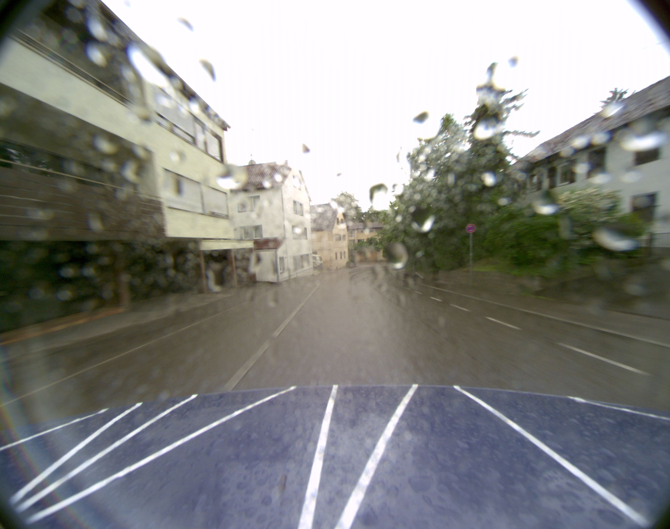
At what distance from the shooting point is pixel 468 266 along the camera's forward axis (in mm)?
13759

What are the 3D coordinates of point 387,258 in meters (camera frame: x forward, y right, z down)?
(63.85, 13.94, -2.41)

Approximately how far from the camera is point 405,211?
18271 mm

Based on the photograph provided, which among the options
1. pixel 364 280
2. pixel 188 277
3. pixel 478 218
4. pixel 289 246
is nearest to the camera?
pixel 478 218

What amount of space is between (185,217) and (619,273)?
15.8 m

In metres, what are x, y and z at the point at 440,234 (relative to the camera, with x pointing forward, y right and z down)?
(14.88, 6.58, -2.06)

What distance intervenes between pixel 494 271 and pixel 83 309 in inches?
605

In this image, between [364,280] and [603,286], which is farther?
[364,280]

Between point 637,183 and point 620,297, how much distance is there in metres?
7.44

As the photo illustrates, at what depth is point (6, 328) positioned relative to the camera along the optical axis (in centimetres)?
570

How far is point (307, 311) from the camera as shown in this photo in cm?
836

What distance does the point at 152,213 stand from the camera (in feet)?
23.2

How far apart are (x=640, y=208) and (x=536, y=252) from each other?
6327 millimetres

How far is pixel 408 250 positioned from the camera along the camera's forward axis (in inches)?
830

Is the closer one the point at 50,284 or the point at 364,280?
the point at 50,284

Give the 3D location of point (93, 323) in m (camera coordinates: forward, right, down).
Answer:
(7.01, -7.25, 1.67)

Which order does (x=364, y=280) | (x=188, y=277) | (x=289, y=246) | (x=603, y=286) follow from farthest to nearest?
(x=289, y=246), (x=364, y=280), (x=188, y=277), (x=603, y=286)

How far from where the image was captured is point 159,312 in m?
8.93

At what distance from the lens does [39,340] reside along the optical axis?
19.0 feet

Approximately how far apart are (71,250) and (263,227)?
14197mm

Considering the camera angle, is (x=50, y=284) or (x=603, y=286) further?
(x=603, y=286)

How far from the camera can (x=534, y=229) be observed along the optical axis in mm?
8136

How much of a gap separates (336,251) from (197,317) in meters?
32.4
